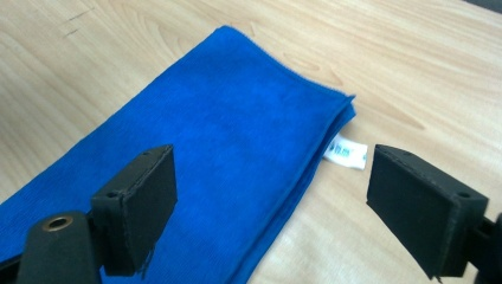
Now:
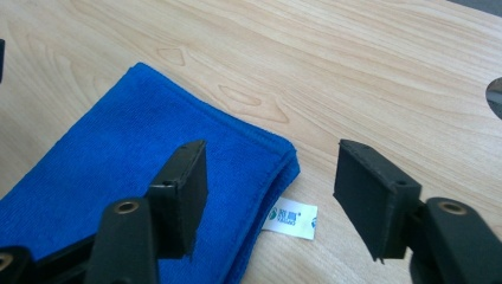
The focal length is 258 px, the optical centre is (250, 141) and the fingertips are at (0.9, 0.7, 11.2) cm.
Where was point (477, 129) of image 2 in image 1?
out of view
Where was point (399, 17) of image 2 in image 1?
[436, 15]
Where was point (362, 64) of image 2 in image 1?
[404, 48]
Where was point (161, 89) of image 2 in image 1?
[244, 45]
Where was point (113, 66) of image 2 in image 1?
[194, 32]
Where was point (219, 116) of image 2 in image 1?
[288, 72]
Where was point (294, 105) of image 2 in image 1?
[346, 73]
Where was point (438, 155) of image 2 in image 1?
[469, 119]
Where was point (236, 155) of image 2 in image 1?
[301, 102]
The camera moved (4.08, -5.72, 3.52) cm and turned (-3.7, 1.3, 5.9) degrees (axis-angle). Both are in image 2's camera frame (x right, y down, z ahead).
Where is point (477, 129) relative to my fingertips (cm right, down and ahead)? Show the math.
In image 1: out of view, so can't triangulate
Depth ≈ 17.6 cm
Right of the camera ≈ 15.7 cm
Down from the camera ≈ -0.8 cm
Offset = (right, down, depth) − fingertips = (15.7, -0.8, 17.6) − (0.9, 0.7, 11.2) = (14.8, -1.5, 6.4) cm
Would closing now pinch that exact spot? no
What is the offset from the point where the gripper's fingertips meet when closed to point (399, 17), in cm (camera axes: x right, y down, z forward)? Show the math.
In image 1: (436, 15)
Lens distortion: small
Corrected for the turn = (436, 15) rotated by (3.7, -1.3, -5.9) degrees = (419, -23)
Disparity in y = -23 − 17 = -40 px
Pixels from centre = -23 − 141 = -164 px
Depth = (focal length × move down − pixels from centre × move ahead) ÷ disparity = (258 × (-5.72) − (-164) × 3.52) ÷ (-40) = (-1475.76 − (-577.28)) ÷ (-40) = -898.48 ÷ (-40) = 22.5 cm
Right of the camera ≈ 13.1 cm
Down from the camera ≈ -11.0 cm
Offset = (right, down, depth) − fingertips = (13.1, -11.0, 22.5) − (0.9, 0.7, 11.2) = (12.2, -11.7, 11.3) cm
Would closing now pinch that exact spot? no
